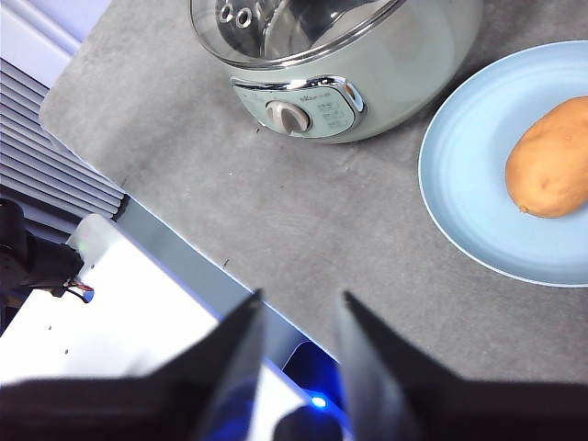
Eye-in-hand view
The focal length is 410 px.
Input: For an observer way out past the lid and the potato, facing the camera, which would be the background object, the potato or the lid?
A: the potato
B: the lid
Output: A
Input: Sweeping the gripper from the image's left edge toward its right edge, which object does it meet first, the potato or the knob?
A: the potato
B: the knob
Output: B
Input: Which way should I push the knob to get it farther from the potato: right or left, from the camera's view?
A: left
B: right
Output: A
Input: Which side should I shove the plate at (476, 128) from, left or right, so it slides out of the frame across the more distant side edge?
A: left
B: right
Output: B
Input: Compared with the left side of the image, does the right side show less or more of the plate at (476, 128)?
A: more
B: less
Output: A
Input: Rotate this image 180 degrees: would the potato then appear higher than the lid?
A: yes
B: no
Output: A
